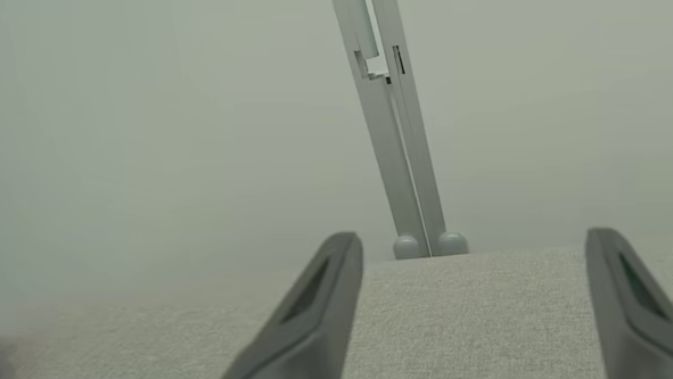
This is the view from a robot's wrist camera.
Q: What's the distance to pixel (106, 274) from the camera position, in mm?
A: Approx. 1026 mm.
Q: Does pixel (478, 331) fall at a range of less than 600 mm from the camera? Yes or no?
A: Yes.
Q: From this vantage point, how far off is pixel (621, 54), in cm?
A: Approx. 60.2 cm.
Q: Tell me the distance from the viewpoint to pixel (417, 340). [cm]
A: Approx. 35.9 cm.
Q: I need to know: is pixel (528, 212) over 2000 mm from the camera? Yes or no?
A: No.
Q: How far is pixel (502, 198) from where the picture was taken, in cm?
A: Approx. 72.7 cm.
